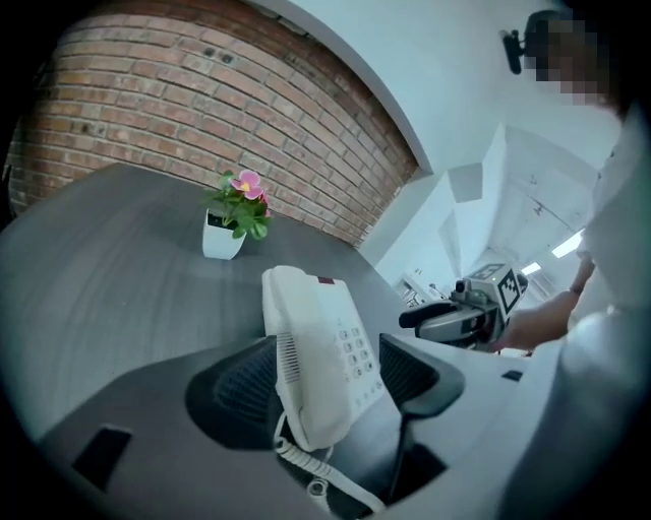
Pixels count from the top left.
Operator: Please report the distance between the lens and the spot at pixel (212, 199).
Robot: The camera's distance to the spot at pixel (212, 199) comes out to 21.3 cm.
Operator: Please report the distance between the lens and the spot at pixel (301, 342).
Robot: The camera's distance to the spot at pixel (301, 342) comes out to 14.3 cm.
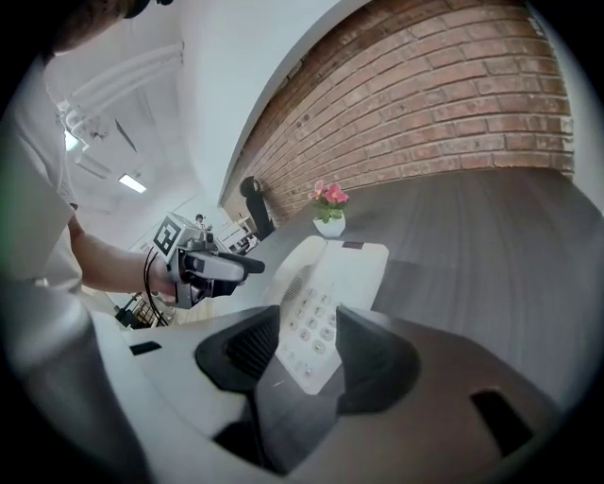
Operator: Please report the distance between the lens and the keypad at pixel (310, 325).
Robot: The camera's distance to the keypad at pixel (310, 325) comes out to 17.2 cm.
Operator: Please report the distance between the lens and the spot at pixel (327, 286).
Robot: The camera's distance to the spot at pixel (327, 286) comes out to 19.8 cm.
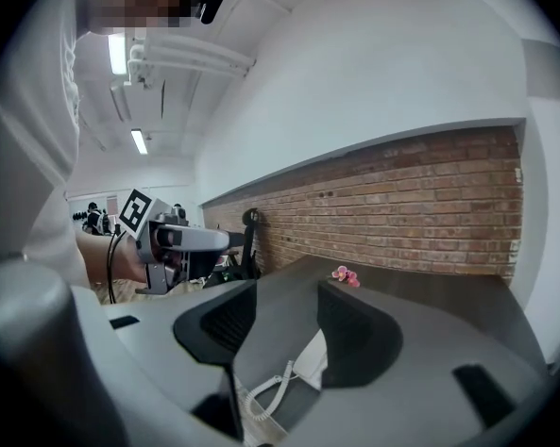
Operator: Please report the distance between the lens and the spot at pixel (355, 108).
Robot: The camera's distance to the spot at pixel (355, 108) comes out to 50.6 cm.
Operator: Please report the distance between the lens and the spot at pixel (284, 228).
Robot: The camera's distance to the spot at pixel (284, 228) comes out to 127.5 cm.
